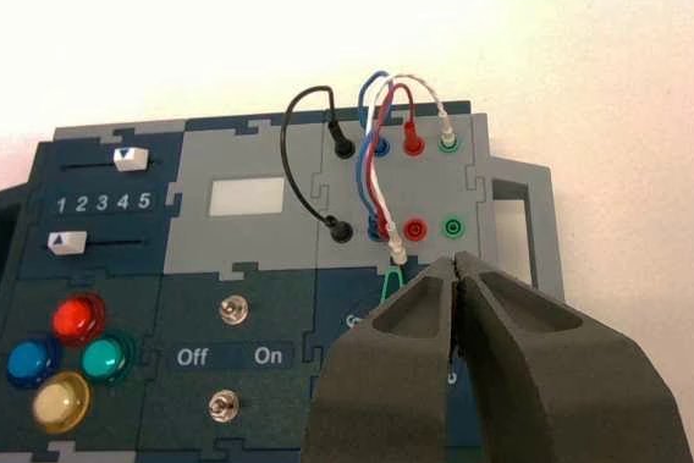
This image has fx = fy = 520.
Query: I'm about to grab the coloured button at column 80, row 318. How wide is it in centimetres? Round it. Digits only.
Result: 3
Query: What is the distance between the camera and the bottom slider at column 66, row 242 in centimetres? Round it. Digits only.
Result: 33
